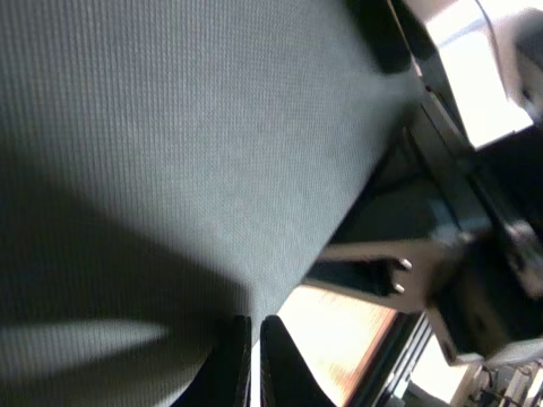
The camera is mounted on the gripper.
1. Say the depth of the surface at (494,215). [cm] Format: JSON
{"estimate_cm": 10.9}
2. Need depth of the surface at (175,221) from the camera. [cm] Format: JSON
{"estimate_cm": 9.2}
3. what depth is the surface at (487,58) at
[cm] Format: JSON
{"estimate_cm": 7.2}
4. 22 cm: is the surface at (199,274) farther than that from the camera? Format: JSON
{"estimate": false}
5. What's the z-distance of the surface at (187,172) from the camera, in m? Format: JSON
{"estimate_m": 0.093}
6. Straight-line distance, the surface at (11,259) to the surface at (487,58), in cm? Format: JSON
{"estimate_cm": 10.3}
